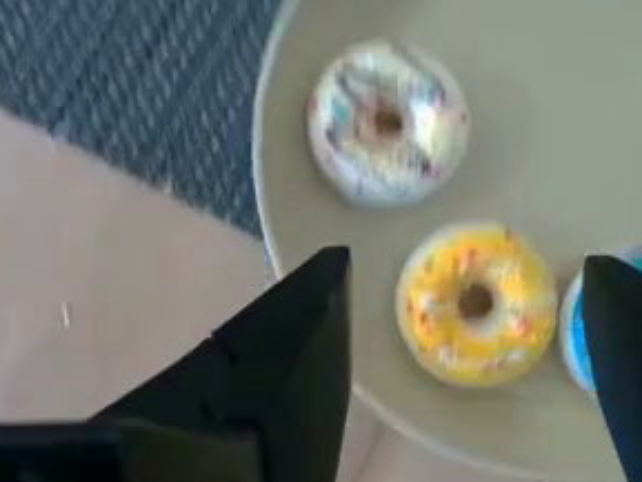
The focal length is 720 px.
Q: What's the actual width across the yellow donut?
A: about 0.05 metres
